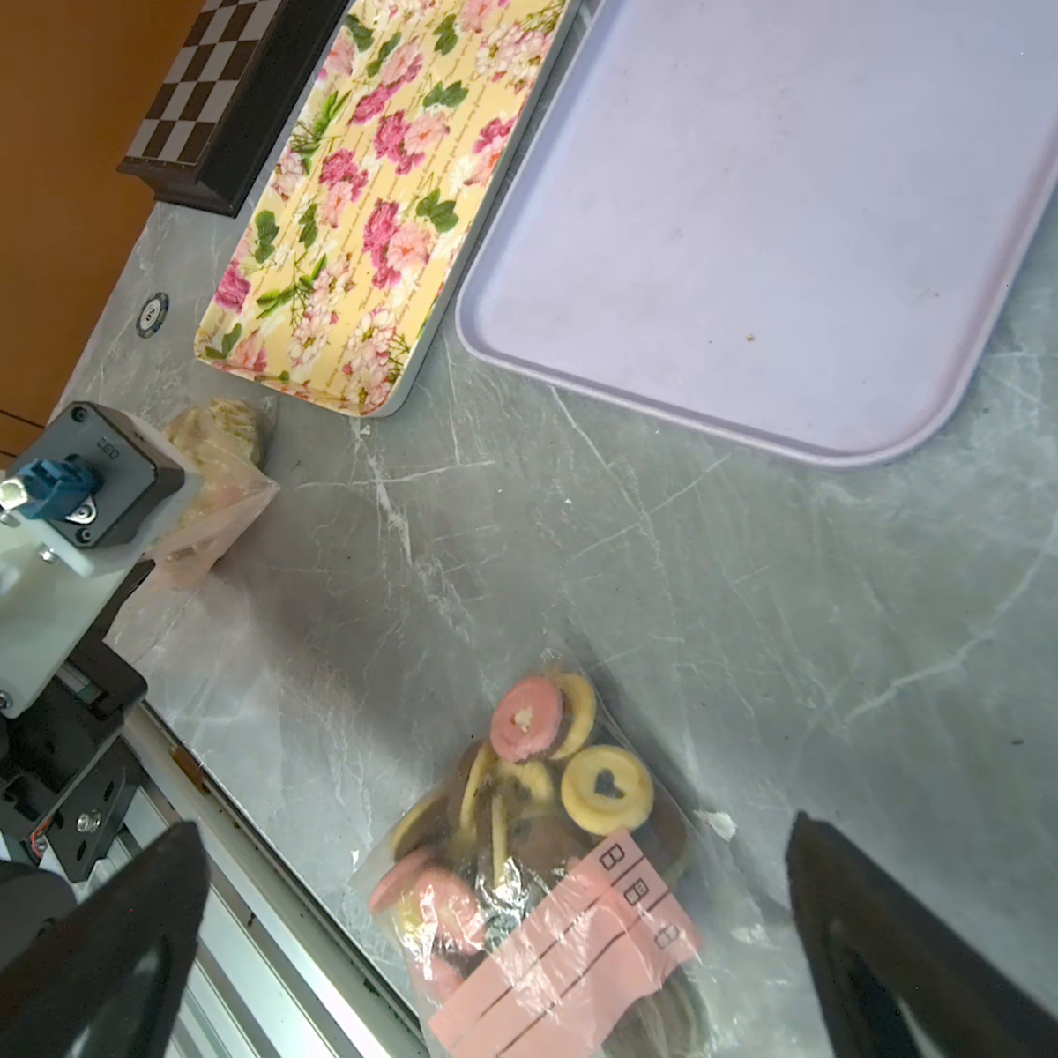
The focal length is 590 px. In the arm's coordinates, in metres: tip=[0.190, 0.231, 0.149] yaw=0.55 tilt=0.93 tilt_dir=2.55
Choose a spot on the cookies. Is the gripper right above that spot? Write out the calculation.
Cookies: pixel (603, 786)
Going straight down, the gripper lands at: (695, 801)
Error right in the image ≈ -0.024 m
Error up in the image ≈ 0.004 m
Image right, in the arm's axes = (cos(yaw), sin(yaw)) = (cos(0.55), sin(0.55)) = (0.853, 0.523)
Image up, in the arm's axes = (-sin(yaw), cos(yaw)) = (-0.523, 0.853)
Move = error right × image right + error up × image up = -0.024 × (0.853, 0.523) + 0.004 × (-0.523, 0.853) = (-0.023, -0.009) m
Goal = tip + move = (0.190, 0.231) + (-0.023, -0.009) = (0.167, 0.222) m
Distance to move = √((-0.023)² + (-0.009)²) = 0.025 m
Lined up (within 0.02 m)? 0.025 ≥ 0.02, so no
